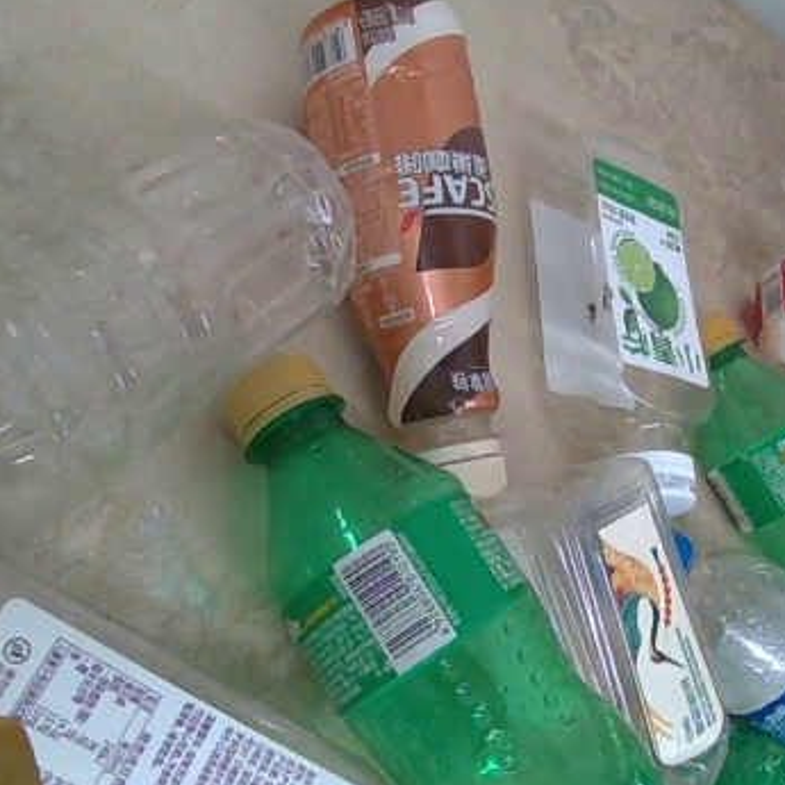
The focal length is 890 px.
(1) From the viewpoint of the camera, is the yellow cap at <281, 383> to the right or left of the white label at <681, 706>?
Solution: left
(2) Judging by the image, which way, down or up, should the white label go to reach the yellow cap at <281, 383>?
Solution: up
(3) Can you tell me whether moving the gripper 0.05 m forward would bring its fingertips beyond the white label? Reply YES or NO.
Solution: NO
